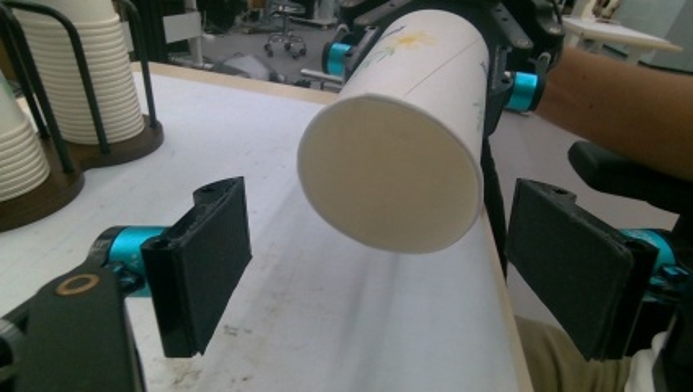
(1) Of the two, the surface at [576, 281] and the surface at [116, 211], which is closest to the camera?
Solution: surface at [576, 281]
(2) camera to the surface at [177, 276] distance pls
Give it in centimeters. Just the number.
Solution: 7
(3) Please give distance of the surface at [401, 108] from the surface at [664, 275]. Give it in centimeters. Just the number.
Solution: 7
